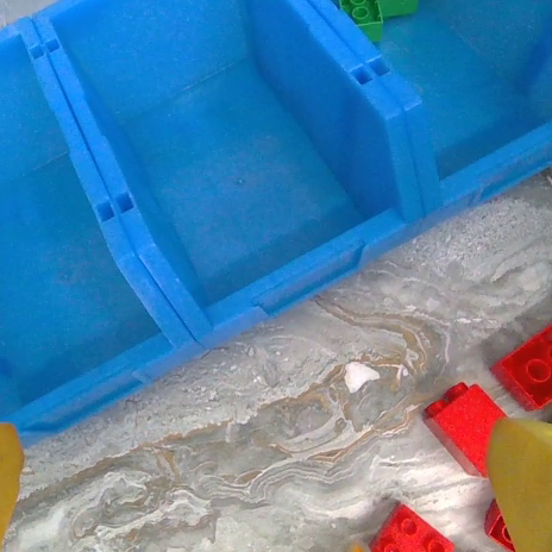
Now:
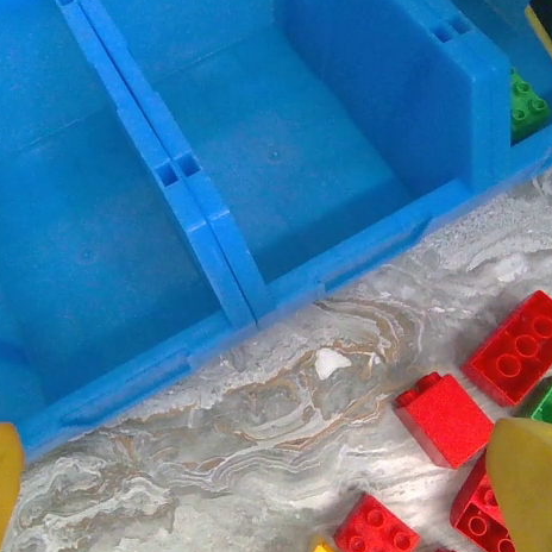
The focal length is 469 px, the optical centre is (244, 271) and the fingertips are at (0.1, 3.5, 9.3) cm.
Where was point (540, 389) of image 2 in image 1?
out of view
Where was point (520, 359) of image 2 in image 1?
[551, 367]
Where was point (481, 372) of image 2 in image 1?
[509, 381]
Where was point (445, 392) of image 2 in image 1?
[472, 401]
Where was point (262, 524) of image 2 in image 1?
[299, 533]
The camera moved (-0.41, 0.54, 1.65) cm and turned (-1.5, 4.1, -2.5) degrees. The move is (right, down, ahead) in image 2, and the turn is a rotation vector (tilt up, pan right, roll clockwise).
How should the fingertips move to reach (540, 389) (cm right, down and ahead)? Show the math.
In image 1: out of view, so can't triangulate
Depth: about 26.2 cm
Right of the camera: about 16.8 cm
Down from the camera: about 6.7 cm
From the fingertips = (right, down, depth) - fingertips = (16.8, 6.7, 26.2) - (0.1, 3.5, 9.3) = (16.7, 3.2, 16.9) cm
Between the fingers? no
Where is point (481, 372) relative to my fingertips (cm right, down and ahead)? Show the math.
In image 1: (509, 381)
Lens distortion: small
Without the rotation = (509, 381) rotated by (1.5, -4.1, 2.5) degrees = (460, 375)
Parallax in x = 460 - 481 = -21 px
Pixels from centre = 460 - 244 = 216 px
Depth = (focal length * move right - pixels from centre * move ahead) / parallax = (469 * (-0.41) - 216 * 1.65) / (-21) = (-192.29 - 356.4) / (-21) = -548.69 / (-21) = 26.1 cm
Right of the camera = (x - centre x) * depth / focal length = (481 - 244) * 26.1 / 469 = 13.2 cm
Down from the camera = (y - centre y) * depth / focal length = (372 - 271) * 26.1 / 469 = 5.6 cm
From the fingertips = (right, down, depth) - fingertips = (13.2, 5.6, 26.1) - (0.1, 3.5, 9.3) = (13.1, 2.1, 16.8) cm
Between the fingers? no
